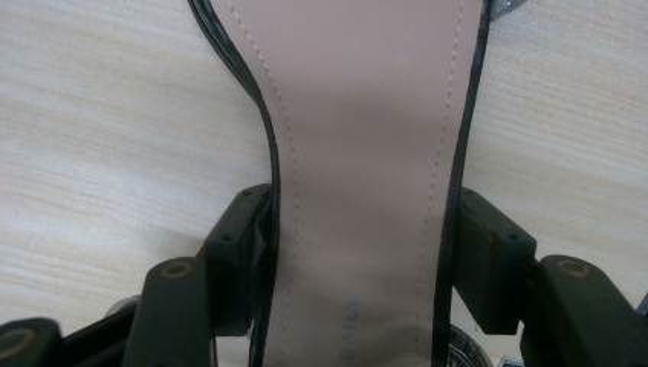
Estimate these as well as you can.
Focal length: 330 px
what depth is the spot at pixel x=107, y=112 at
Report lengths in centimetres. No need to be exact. About 11 cm
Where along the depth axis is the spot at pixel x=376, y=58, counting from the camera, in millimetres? About 73 mm
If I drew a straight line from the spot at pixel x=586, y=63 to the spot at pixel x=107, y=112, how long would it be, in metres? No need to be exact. About 0.16 m
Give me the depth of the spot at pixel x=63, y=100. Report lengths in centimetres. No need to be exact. About 11 cm
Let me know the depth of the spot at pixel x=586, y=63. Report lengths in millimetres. About 108 mm
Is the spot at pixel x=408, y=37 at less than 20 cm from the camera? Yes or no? Yes
